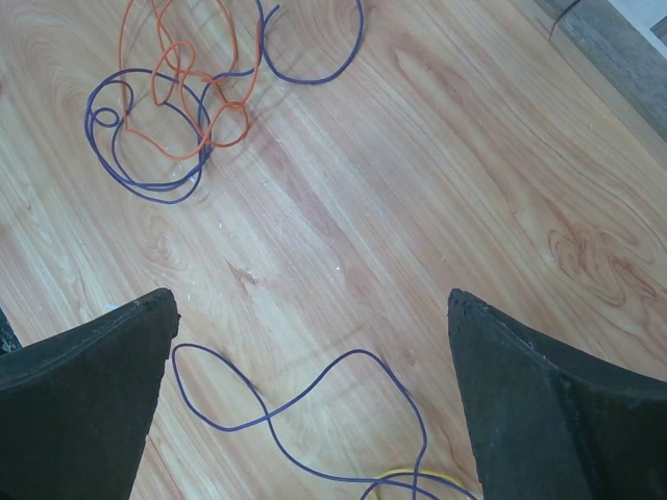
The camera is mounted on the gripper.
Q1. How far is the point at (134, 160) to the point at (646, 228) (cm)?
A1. 30cm.

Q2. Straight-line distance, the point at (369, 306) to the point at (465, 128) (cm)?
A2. 11cm.

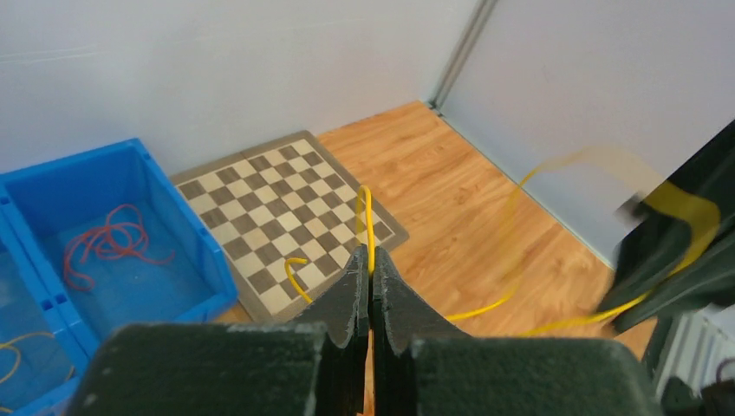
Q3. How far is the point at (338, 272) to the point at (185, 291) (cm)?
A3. 21cm.

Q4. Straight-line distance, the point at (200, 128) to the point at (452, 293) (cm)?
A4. 47cm.

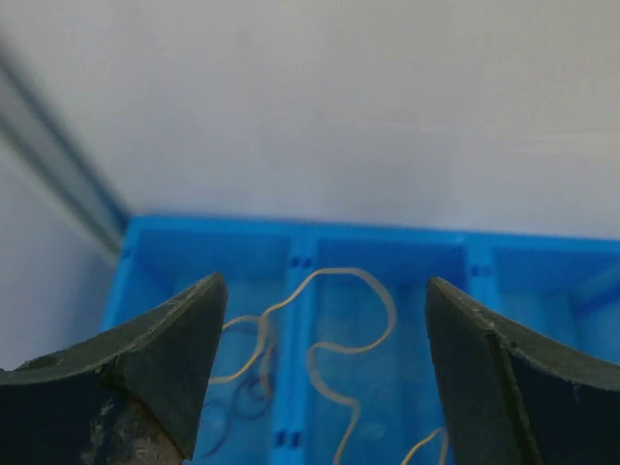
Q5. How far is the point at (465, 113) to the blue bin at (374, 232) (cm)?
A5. 14cm.

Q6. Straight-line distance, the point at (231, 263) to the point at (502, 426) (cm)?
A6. 36cm.

